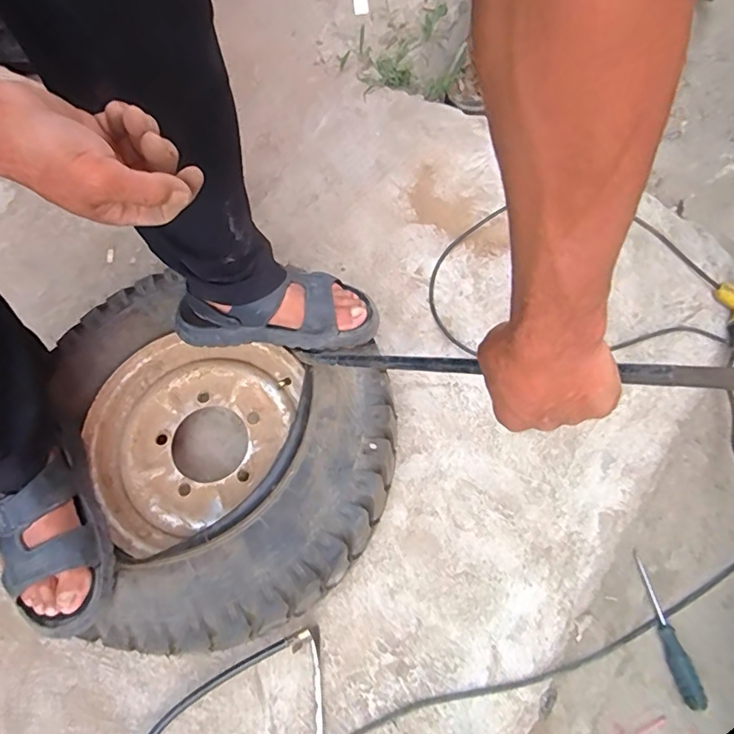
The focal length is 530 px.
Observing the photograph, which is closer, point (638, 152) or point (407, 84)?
point (638, 152)

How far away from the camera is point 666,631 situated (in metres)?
0.72

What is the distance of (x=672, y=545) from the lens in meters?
0.78

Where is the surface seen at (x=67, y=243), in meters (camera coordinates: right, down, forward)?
(-0.574, -0.236, 0.980)

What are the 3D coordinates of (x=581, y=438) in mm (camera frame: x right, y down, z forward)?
(317, 107, 794)

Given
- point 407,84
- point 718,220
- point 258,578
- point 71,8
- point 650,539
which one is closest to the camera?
point 71,8

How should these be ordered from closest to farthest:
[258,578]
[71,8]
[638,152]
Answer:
[638,152] → [71,8] → [258,578]

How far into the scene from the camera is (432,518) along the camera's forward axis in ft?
2.47

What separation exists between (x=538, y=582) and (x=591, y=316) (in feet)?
1.78

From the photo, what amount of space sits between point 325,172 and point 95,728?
3.045ft

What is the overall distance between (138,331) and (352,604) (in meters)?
0.49

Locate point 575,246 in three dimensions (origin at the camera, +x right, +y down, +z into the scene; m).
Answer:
(0.106, -0.061, 0.270)

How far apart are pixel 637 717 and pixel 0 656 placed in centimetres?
83.1

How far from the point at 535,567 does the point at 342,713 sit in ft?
1.04

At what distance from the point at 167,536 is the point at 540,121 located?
0.65 metres

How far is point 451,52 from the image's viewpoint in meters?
1.29

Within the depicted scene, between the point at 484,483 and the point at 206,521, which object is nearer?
the point at 206,521

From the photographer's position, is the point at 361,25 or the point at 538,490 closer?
the point at 538,490

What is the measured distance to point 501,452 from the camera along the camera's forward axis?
78.9 cm

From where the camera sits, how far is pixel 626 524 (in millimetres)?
792

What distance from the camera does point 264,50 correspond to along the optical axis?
117.5 centimetres

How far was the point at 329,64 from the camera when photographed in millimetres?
1128

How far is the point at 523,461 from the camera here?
0.79 metres
